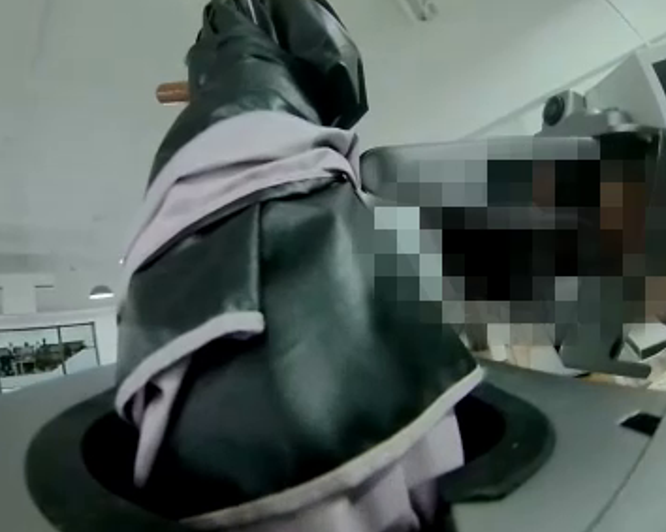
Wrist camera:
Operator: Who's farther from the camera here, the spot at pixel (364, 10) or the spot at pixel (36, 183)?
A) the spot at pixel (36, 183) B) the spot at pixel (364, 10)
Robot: A) the spot at pixel (36, 183)
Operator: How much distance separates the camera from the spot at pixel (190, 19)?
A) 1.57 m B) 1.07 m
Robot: A) 1.57 m
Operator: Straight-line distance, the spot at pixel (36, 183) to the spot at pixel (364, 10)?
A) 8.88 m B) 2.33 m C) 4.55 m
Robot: C) 4.55 m
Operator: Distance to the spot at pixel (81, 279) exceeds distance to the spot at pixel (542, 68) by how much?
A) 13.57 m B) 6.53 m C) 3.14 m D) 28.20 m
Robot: C) 3.14 m
